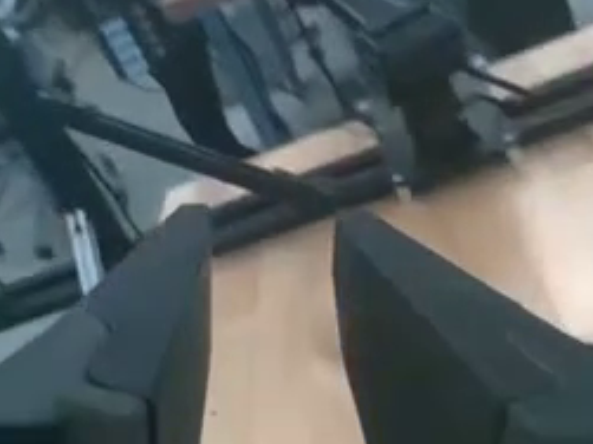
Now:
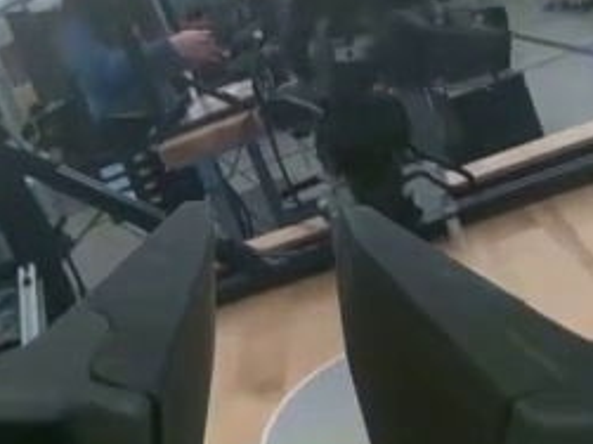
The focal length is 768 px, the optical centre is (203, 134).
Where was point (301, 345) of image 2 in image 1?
hidden
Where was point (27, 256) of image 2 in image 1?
[72, 201]
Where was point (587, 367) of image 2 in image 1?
on the gripper
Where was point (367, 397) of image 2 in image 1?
on the gripper
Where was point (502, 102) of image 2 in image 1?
out of view
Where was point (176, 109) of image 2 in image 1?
out of view
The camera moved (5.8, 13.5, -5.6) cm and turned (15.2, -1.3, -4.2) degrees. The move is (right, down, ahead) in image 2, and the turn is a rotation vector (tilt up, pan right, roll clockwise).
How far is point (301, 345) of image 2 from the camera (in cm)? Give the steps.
Same point in image 1: hidden, so can't triangulate
Depth ≈ 63.3 cm
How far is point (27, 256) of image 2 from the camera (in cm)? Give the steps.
Same point in image 1: (72, 201)
Lens distortion: small
Without the rotation = (72, 201) rotated by (-15.2, 1.3, 4.2) degrees = (70, 405)
Shift in y = 405 − 256 = 149 px
Pixels from centre = 405 − 134 = 271 px
Depth = (focal length × move down − pixels from centre × move ahead) / shift = (768 × 13.5 − 271 × (-5.6)) / 149 = (10368 − (-1517.6)) / 149 = 11885.6 / 149 = 79.8 cm
